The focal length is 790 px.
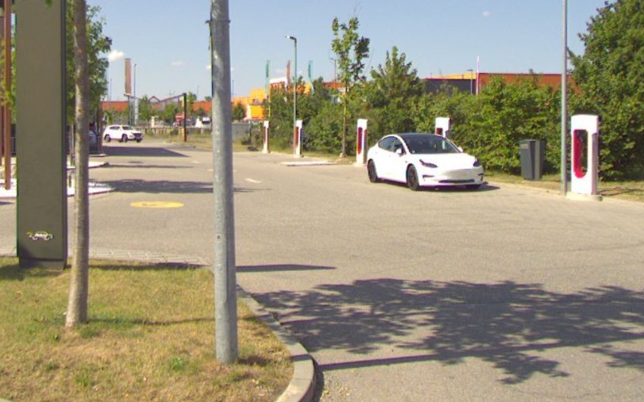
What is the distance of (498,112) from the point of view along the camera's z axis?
84.5 ft

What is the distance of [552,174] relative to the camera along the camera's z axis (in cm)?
2524

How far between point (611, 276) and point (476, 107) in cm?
1851

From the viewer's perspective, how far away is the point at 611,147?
2181cm

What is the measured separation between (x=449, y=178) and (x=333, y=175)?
18.9ft

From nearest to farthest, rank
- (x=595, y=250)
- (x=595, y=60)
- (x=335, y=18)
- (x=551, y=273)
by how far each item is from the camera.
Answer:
1. (x=551, y=273)
2. (x=595, y=250)
3. (x=595, y=60)
4. (x=335, y=18)

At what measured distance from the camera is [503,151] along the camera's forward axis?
25.9 m

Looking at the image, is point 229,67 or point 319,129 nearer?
point 229,67

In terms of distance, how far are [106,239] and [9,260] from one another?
89.9 inches

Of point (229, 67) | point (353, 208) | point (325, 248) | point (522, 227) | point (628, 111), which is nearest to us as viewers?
point (229, 67)

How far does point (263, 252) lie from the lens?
9508 mm

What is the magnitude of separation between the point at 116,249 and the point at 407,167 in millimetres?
13172

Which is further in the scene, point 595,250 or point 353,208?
point 353,208

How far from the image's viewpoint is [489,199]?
1853 cm

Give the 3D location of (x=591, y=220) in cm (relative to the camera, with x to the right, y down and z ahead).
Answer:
(460, 29, 1477)

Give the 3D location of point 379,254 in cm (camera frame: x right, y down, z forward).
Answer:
(66, 61, 982)

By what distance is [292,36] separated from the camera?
40.7 metres

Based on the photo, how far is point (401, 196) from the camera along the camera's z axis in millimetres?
18708

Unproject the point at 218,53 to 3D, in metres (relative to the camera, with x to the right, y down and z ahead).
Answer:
(-0.62, -0.85, 4.66)

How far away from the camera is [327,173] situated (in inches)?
1064

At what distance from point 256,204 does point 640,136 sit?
450 inches

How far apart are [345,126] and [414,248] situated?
30.5 metres

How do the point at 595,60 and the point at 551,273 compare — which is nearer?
the point at 551,273
